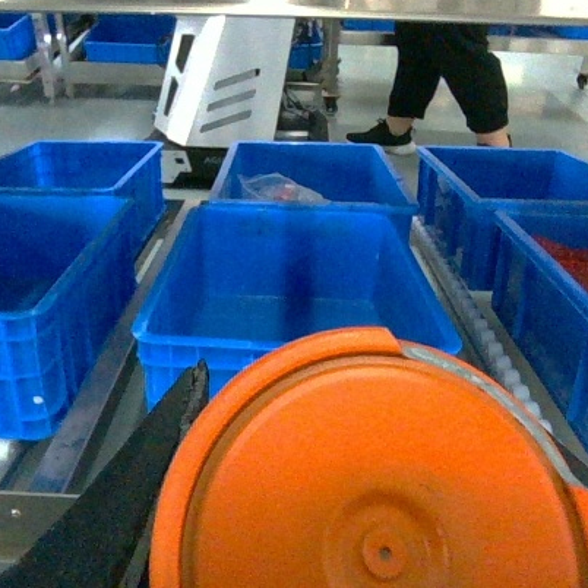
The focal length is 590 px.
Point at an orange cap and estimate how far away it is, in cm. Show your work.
Pixel: (381, 473)
Endpoints: (174, 457), (565, 457)
Size in pixels = 565 - 174 = 391 px
Actual size ≈ 4.3 cm
Depth = focal length * actual size / size in pixels = 590 * 4.3 / 391 = 6.5 cm
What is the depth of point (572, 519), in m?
0.06
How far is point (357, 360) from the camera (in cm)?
6.9
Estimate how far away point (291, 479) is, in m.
0.06
